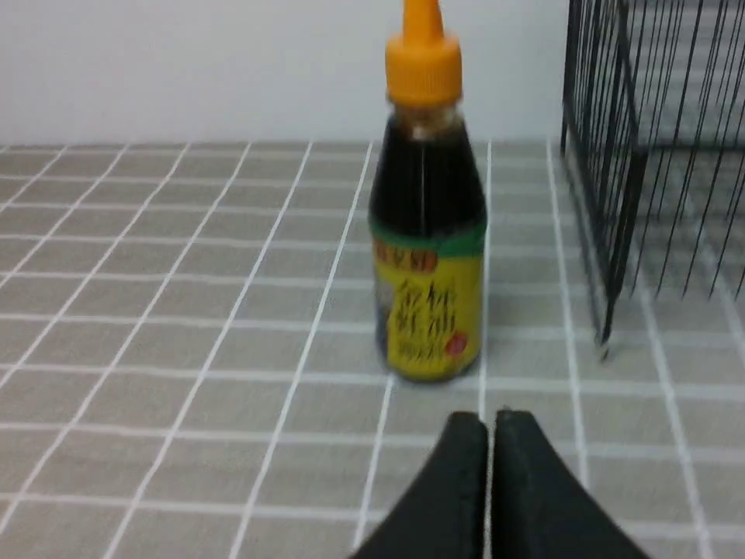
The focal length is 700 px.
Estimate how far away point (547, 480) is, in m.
0.091
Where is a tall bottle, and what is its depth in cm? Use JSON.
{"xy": [428, 218], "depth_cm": 29.4}
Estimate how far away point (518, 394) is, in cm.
35.9
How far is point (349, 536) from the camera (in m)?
0.288
